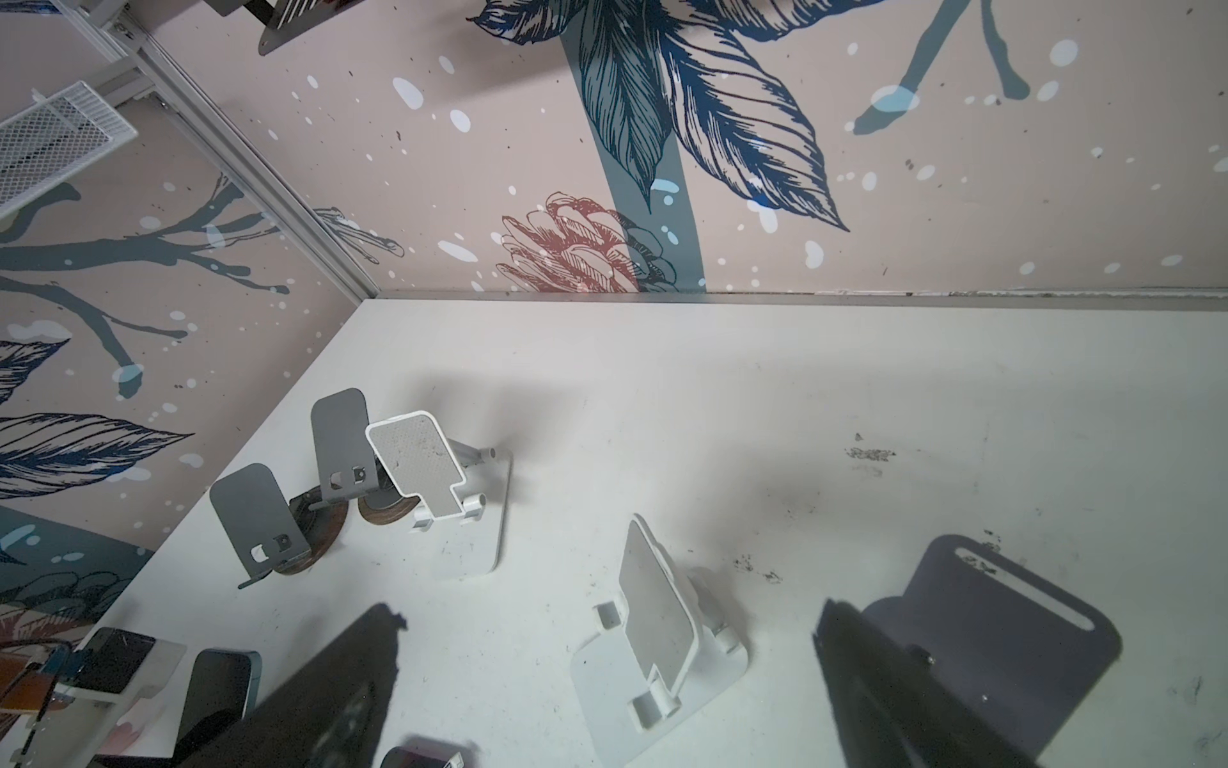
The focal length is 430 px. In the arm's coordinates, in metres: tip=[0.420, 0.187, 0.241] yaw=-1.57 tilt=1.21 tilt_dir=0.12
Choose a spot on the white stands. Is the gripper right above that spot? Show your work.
White stands: pixel (665, 631)
Spot straight below the gripper: (727, 731)
Gap right in the image ≈ -0.014 m
Gap up in the image ≈ 0.029 m
Image right, in the arm's axes = (cos(yaw), sin(yaw)) = (cos(-1.57), sin(-1.57)) = (0.001, -1.000)
Image up, in the arm's axes = (-sin(yaw), cos(yaw)) = (1.000, 0.001)
Move = gap right * image right + gap up * image up = -0.014 * (0.001, -1.000) + 0.029 * (1.000, 0.001) = (0.029, 0.014) m
Goal = tip + move = (0.420, 0.187) + (0.029, 0.014) = (0.449, 0.201) m
Length of the move = sqrt(0.029^2 + 0.014^2) = 0.032 m
Lined up (within 0.02 m)? 0.032 >= 0.02, so no
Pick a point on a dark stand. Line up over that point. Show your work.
Dark stand: pixel (997, 631)
Spot straight below the gripper: (727, 731)
Gap right in the image ≈ 0.122 m
Gap up in the image ≈ 0.020 m
Image right, in the arm's axes = (cos(yaw), sin(yaw)) = (cos(-1.57), sin(-1.57)) = (0.001, -1.000)
Image up, in the arm's axes = (-sin(yaw), cos(yaw)) = (1.000, 0.001)
Move = gap right * image right + gap up * image up = 0.122 * (0.001, -1.000) + 0.020 * (1.000, 0.001) = (0.020, -0.122) m
Goal = tip + move = (0.420, 0.187) + (0.020, -0.122) = (0.440, 0.065) m
Length of the move = sqrt(0.020^2 + (-0.122)^2) = 0.124 m
Lined up before moving (within 0.02 m)? 0.124 >= 0.02, so no
